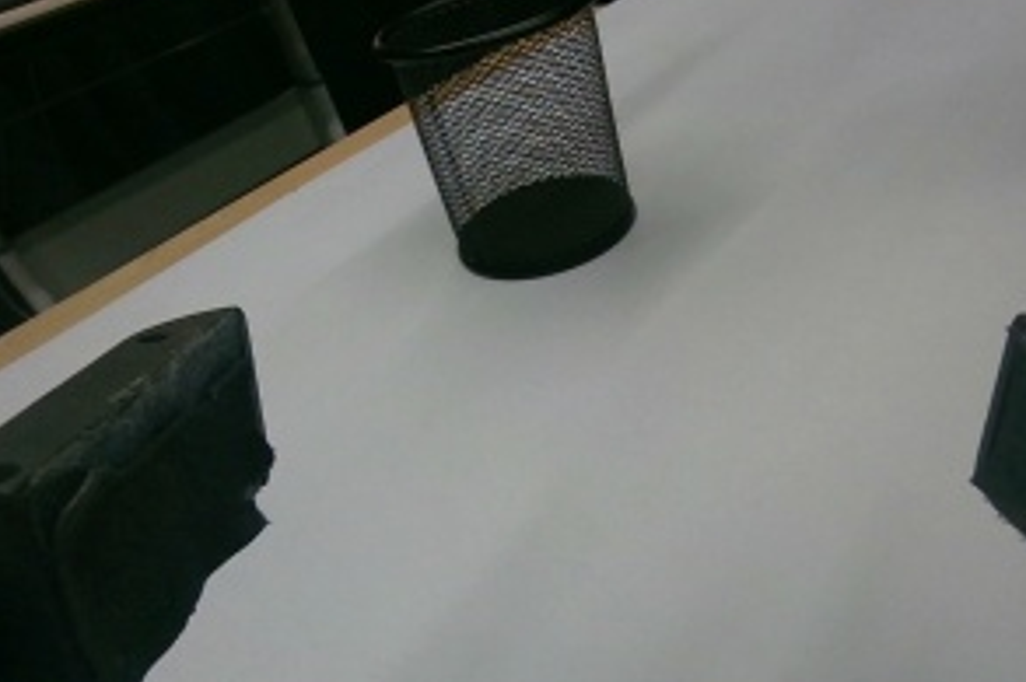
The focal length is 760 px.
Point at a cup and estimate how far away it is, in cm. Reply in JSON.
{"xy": [491, 54], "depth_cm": 26.8}
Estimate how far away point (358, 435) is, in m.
0.269
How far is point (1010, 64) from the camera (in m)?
0.382
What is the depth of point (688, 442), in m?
0.229
